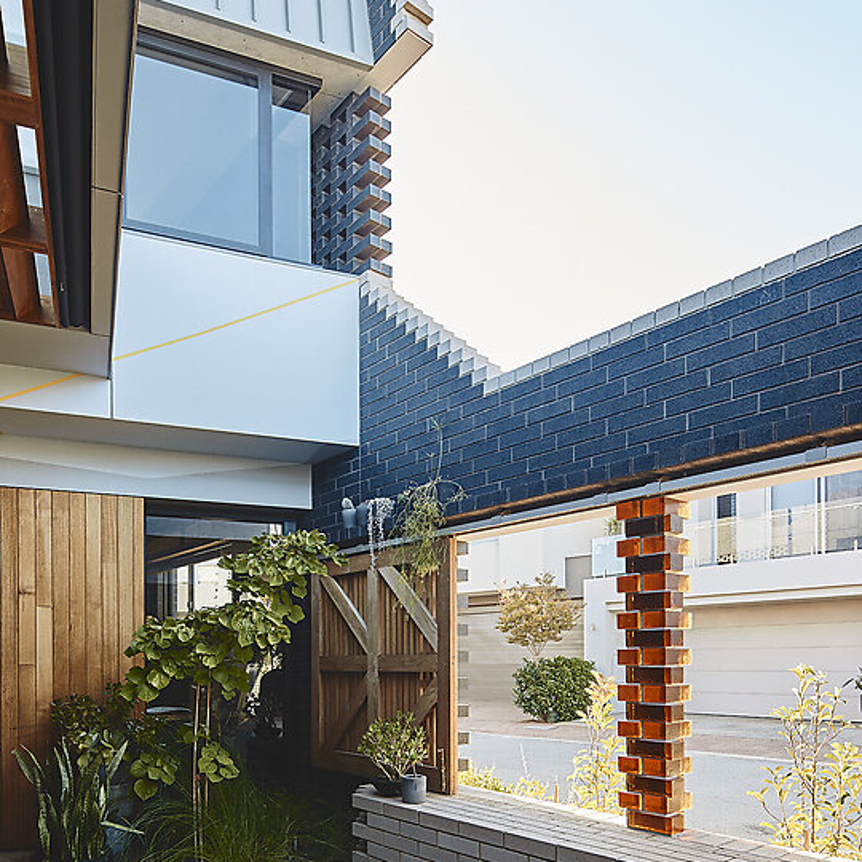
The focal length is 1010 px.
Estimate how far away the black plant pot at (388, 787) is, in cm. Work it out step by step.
Edge pixels: (373, 786), (400, 786)
Actual span ~ 17.9 cm
Span in the image = 400 - 373 = 27 px
Depth = focal length * actual span / span in the image = 1010 * 17.9 / 27 = 669.6 cm
